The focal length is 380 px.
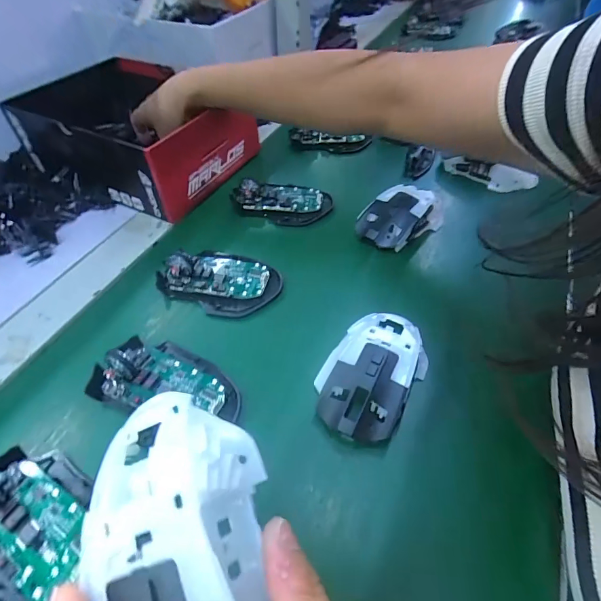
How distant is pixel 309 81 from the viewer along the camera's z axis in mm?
355

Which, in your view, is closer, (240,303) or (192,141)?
(240,303)

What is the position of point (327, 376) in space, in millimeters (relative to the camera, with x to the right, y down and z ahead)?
(20, 56, 279)

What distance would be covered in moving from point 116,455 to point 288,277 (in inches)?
9.71

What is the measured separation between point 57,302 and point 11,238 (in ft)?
0.364

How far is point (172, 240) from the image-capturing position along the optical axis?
418 mm

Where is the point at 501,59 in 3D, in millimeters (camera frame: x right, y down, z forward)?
(155, -186, 292)

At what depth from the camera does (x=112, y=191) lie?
0.446 metres

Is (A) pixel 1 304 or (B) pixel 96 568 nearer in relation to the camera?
(B) pixel 96 568

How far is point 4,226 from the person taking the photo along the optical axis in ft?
1.305

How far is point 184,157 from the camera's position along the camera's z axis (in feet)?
1.352

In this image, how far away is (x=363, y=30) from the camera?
80.9 centimetres

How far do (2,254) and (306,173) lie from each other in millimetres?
375

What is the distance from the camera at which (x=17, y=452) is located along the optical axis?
0.260 metres

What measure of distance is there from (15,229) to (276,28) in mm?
437

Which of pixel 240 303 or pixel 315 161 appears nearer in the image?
pixel 240 303

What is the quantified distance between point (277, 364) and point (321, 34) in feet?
2.262

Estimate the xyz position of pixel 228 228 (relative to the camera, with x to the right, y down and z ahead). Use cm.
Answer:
(-8.1, -8.1, 42.7)

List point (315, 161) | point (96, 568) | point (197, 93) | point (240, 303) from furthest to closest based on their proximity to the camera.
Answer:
1. point (315, 161)
2. point (197, 93)
3. point (240, 303)
4. point (96, 568)

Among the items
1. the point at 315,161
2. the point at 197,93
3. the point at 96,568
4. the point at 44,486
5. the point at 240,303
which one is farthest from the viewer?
the point at 315,161

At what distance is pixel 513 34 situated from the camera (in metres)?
0.744

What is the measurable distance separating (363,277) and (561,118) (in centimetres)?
21.0

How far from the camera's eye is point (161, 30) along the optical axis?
1.699ft
